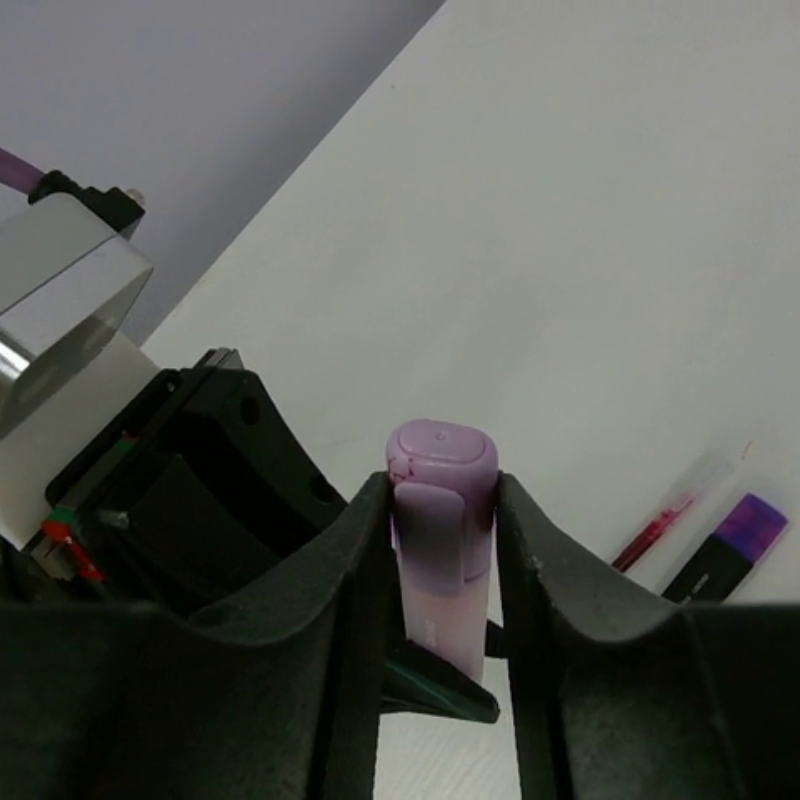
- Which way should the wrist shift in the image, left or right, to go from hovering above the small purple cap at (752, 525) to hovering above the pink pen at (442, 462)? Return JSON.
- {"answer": "left"}
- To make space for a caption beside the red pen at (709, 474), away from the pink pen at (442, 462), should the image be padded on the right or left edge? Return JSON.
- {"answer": "right"}
